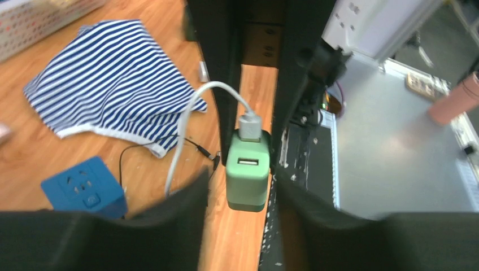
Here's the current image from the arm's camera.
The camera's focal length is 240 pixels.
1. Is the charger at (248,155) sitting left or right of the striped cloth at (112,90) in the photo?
Right.
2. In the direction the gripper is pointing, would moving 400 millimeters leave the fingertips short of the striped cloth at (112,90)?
No.
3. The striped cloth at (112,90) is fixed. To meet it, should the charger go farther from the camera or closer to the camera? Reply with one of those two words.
Farther.
